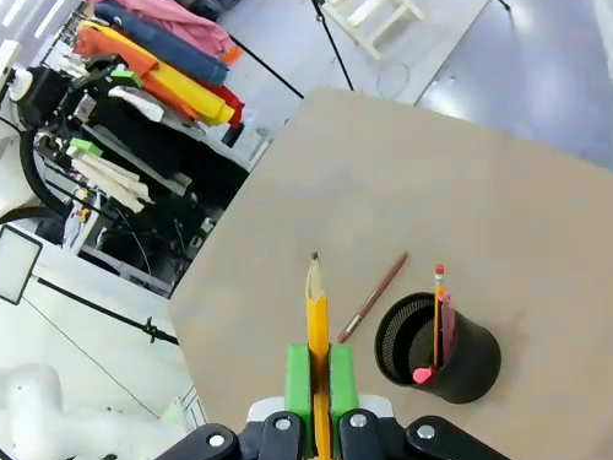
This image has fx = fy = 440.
### Which is farther away in this picture, point x=74, y=318 or point x=166, y=440?
Point x=74, y=318.

### Can you measure point x=74, y=318 to point x=166, y=440?
About 58 cm.

### distance from camera to point x=376, y=9?
About 281 cm.

### Okay, how far behind point x=101, y=379 does point x=264, y=119 sit?
About 215 cm.

